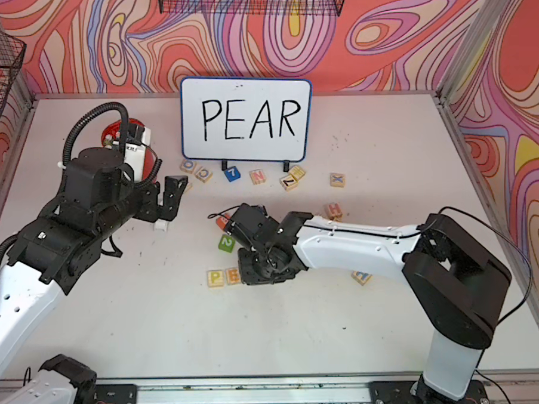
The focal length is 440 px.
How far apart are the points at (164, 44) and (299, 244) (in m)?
0.701
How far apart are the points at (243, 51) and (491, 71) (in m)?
0.611
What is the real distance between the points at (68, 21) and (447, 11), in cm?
93.7
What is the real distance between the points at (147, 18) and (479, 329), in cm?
91.4
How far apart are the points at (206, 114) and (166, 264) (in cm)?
34.6
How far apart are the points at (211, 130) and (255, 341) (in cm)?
46.2
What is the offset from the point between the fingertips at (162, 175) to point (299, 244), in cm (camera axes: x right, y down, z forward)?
21.1, 8.8, -12.1
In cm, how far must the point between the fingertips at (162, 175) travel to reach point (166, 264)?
26.7
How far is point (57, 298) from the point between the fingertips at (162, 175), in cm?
29.4
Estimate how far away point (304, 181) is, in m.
1.047
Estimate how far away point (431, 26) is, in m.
1.105
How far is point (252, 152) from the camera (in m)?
1.044
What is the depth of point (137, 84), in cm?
123.7
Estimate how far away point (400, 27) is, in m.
1.117
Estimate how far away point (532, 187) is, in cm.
93.7
